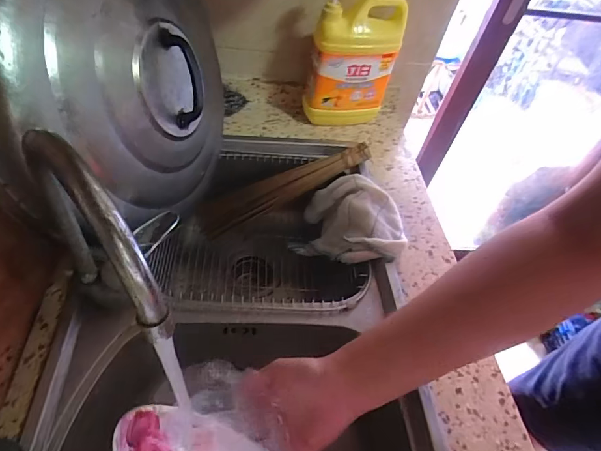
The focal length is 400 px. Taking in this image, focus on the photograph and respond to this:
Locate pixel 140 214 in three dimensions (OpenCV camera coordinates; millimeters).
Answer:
(-193, -13, 469)

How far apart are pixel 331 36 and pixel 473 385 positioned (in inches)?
21.00

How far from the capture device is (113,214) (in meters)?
0.234

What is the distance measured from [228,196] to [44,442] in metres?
0.444

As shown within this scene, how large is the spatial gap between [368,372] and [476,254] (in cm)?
16.0

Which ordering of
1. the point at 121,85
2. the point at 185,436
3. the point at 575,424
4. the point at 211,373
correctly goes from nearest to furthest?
the point at 185,436 → the point at 121,85 → the point at 211,373 → the point at 575,424

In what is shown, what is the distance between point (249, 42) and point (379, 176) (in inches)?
13.55

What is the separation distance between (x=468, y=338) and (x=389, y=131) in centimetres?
50.1

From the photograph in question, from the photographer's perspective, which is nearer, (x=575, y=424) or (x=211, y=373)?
(x=211, y=373)

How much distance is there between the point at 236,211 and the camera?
712mm

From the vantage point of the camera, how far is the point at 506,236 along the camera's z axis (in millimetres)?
417

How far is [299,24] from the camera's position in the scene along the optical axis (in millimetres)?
740

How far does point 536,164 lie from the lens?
2392 mm

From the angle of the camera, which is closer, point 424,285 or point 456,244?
point 424,285

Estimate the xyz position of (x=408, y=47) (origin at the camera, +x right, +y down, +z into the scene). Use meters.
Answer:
(0.202, -0.337, 0.782)

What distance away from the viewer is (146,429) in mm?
327

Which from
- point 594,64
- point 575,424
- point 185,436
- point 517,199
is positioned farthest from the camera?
point 594,64

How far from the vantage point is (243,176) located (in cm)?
72.1

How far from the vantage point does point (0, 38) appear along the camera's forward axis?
0.311 meters

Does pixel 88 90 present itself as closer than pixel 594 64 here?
Yes

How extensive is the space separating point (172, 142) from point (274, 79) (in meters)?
0.384

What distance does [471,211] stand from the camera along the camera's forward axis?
7.849 ft

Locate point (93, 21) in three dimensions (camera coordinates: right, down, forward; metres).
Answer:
(-0.198, -0.195, 0.369)
